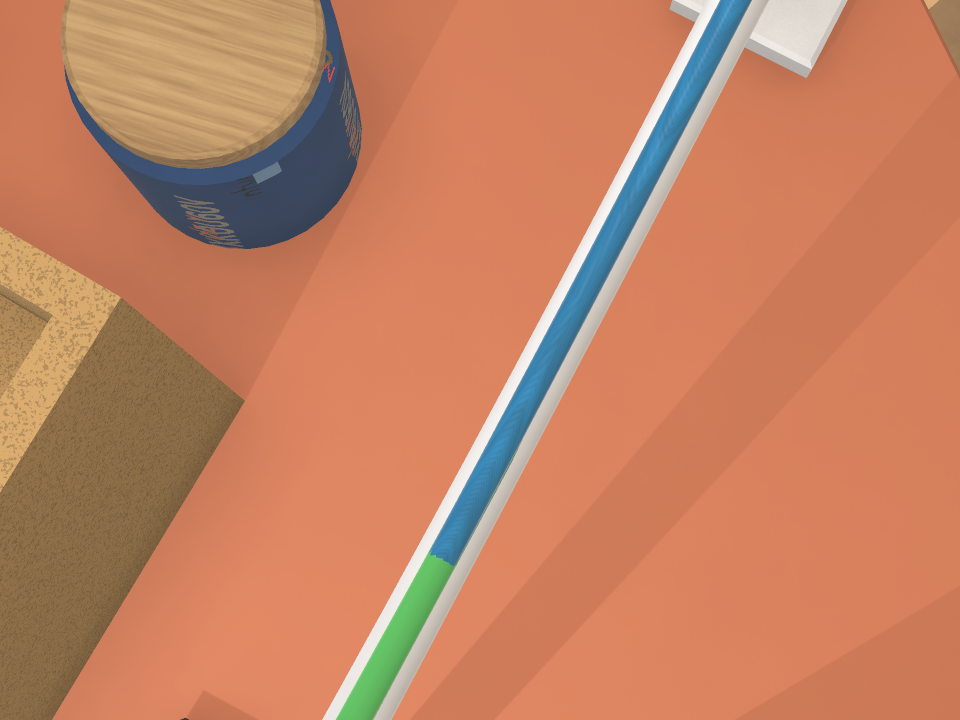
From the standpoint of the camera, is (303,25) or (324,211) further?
(324,211)

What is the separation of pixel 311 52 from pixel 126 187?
15.0 cm

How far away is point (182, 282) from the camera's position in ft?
2.116

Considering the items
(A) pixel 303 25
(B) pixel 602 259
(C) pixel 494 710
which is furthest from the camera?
(C) pixel 494 710

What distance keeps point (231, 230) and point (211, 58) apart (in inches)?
3.69

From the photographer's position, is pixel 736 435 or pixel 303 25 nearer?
pixel 303 25

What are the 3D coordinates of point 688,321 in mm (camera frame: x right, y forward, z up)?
(77, 642, 14)

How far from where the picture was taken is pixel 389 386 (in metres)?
0.639

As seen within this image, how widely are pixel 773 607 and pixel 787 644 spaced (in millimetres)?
14

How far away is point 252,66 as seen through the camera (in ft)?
1.727

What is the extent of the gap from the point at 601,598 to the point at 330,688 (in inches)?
4.02

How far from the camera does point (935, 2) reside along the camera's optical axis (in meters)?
1.494

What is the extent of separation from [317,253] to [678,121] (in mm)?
274

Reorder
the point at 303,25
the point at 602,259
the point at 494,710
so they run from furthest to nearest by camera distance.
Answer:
the point at 494,710, the point at 303,25, the point at 602,259

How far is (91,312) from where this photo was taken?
0.420 meters

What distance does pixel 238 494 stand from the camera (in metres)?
0.634

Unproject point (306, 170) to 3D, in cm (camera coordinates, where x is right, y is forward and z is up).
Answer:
(-5.7, 57.4, 6.2)

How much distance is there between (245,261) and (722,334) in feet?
0.583

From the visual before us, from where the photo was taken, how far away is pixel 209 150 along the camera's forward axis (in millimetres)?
523

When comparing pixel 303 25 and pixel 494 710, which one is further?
pixel 494 710

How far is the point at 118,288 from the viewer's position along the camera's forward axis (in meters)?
0.645

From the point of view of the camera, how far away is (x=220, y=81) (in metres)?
0.526

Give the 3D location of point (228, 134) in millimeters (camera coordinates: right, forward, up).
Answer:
(-75, 524, 68)
